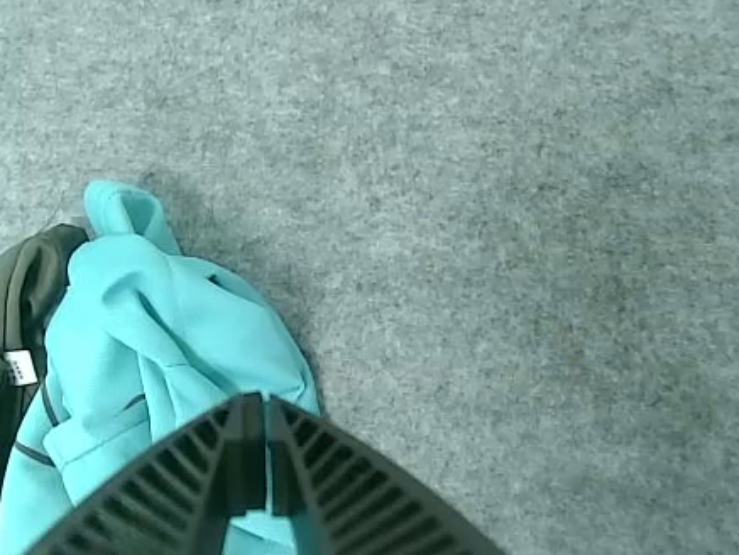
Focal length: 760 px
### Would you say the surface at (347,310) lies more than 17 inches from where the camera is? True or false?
false

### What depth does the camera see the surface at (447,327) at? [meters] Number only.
0.321

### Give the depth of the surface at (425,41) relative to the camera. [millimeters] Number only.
351

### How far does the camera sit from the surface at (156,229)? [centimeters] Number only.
30.3

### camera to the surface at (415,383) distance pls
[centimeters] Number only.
31.7

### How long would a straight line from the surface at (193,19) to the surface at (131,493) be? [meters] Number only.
0.302

